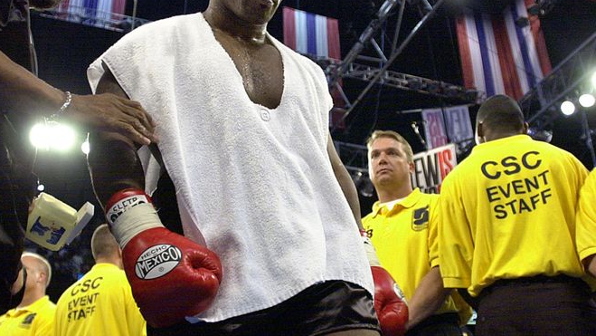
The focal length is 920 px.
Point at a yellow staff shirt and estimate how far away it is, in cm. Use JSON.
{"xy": [509, 215], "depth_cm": 313.5}
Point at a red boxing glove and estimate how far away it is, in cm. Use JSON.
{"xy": [162, 262], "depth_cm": 179.3}
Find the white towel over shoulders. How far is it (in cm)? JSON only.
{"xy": [242, 163], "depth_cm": 198.1}
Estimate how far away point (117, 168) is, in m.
2.009
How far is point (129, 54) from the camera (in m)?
2.126
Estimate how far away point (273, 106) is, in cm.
215.3
